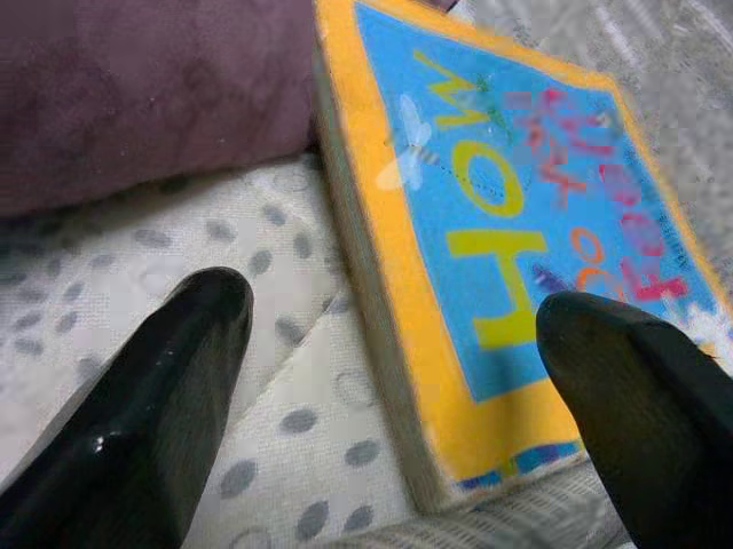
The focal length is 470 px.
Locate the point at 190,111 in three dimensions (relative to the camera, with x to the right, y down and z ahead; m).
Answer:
(-0.037, -0.034, 0.096)

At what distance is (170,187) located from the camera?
4.55 inches

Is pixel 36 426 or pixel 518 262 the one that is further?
pixel 518 262

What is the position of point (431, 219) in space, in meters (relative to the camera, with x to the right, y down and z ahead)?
(0.018, -0.015, 0.131)

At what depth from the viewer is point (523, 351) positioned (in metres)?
0.126

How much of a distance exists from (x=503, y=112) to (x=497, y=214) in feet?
0.167

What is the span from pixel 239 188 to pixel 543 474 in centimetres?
10.7

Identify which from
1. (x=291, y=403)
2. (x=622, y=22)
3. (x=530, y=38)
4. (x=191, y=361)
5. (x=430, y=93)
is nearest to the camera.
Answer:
(x=191, y=361)

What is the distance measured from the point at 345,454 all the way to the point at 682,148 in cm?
37.3

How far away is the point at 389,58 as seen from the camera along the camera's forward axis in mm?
148

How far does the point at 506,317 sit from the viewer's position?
0.424ft

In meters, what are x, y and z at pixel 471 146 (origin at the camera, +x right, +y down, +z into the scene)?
(0.034, -0.042, 0.156)

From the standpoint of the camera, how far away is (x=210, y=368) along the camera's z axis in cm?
7.6

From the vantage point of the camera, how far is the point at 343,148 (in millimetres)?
129

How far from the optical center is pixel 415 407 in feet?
0.350

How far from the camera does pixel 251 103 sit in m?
0.112

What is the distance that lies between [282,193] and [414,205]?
0.037 m

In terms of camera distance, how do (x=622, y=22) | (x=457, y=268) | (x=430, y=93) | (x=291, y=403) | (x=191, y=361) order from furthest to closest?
(x=622, y=22) → (x=430, y=93) → (x=457, y=268) → (x=291, y=403) → (x=191, y=361)

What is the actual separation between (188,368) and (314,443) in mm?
45

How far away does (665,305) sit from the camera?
17.5 cm

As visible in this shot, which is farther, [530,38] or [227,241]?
[530,38]

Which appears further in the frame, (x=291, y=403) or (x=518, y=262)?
(x=518, y=262)

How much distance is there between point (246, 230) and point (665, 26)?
1.535 feet
